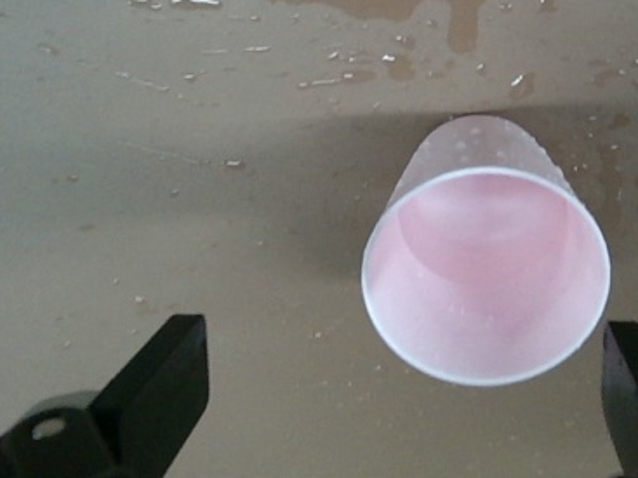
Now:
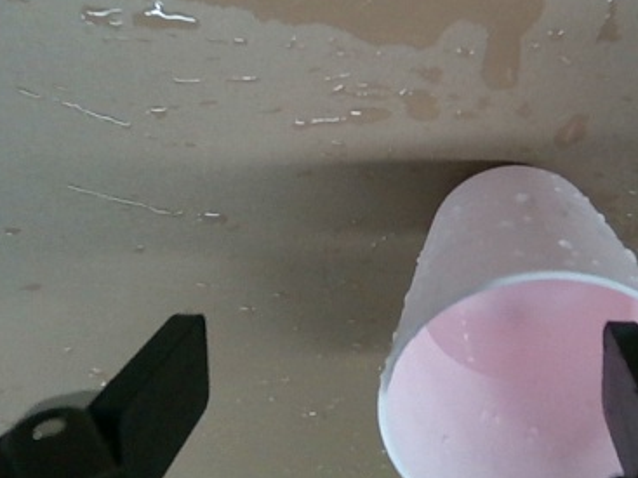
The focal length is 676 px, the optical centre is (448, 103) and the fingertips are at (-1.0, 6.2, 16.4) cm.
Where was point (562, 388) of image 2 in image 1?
[514, 288]
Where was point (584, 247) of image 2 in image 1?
[516, 160]
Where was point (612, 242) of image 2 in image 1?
[546, 163]
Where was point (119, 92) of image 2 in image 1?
[158, 62]
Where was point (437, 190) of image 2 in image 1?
[415, 137]
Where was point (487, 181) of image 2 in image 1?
[452, 125]
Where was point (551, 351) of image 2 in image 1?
[508, 264]
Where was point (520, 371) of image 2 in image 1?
[482, 277]
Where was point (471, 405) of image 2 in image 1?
[439, 298]
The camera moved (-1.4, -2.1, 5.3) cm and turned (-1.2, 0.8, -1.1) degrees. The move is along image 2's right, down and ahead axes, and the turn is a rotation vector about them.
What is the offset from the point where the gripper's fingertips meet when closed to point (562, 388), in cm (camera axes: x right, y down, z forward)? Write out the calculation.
Match in image 1: (514, 288)
Lens distortion: small
With the camera's turn undone = (514, 288) rotated by (1.2, -0.8, 1.1) degrees = (501, 274)
Disparity in y = 274 − 388 = -114 px
Pixels from centre = 274 − 103 = 171 px
Depth = (focal length × move down − pixels from centre × move ahead) / disparity = (676 × (-2.1) − 171 × 5.3) / (-114) = (-1419.6 − 906.3) / (-114) = -2325.9 / (-114) = 20.4 cm
Right of the camera = (x − centre x) × depth / focal length = (562 − 448) × 20.4 / 676 = 3.4 cm
Down from the camera = (y − centre y) × depth / focal length = (388 − 103) × 20.4 / 676 = 8.6 cm
Offset = (right, down, depth) − fingertips = (3.4, 8.6, 20.4) − (-1.0, 6.2, 16.4) = (4.4, 2.4, 4.0) cm
Between the fingers? no
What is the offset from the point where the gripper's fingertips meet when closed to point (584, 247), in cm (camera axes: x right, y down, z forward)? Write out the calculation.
Match in image 1: (516, 160)
Lens distortion: small
With the camera's turn undone = (516, 160) rotated by (1.2, -0.8, 1.1) degrees = (505, 147)
Disparity in y = 147 − 247 = -100 px
Pixels from centre = 147 − 103 = 44 px
Depth = (focal length × move down − pixels from centre × move ahead) / disparity = (676 × (-2.1) − 44 × 5.3) / (-100) = (-1419.6 − 233.2) / (-100) = -1652.8 / (-100) = 16.5 cm
Right of the camera = (x − centre x) × depth / focal length = (584 − 448) × 16.5 / 676 = 3.3 cm
Down from the camera = (y − centre y) × depth / focal length = (247 − 103) × 16.5 / 676 = 3.5 cm
Offset = (right, down, depth) − fingertips = (3.3, 3.5, 16.5) − (-1.0, 6.2, 16.4) = (4.3, -2.7, 0.1) cm
Between the fingers? no
